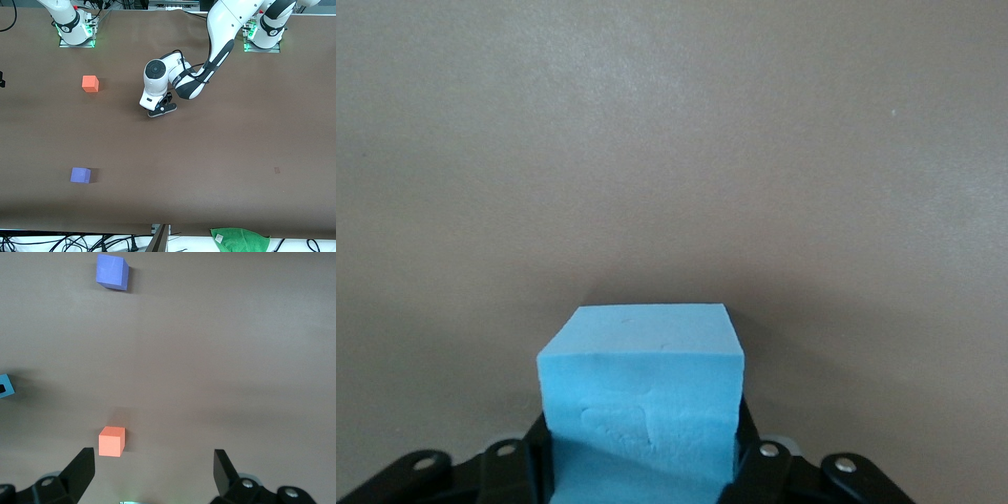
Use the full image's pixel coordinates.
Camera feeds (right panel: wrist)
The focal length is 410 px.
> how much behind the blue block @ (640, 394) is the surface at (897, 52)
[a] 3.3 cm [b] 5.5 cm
a
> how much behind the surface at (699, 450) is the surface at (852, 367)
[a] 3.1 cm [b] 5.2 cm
b
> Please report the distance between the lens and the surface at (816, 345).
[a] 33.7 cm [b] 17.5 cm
b
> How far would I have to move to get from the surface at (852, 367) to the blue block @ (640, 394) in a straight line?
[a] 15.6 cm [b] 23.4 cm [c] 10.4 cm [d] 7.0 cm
c
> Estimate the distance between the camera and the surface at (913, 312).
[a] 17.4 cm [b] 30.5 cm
a
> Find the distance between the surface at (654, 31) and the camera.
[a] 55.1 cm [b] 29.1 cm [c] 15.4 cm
c
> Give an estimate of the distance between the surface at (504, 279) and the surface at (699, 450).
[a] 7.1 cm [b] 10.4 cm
b
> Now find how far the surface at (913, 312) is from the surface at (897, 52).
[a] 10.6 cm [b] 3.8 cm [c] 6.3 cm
a
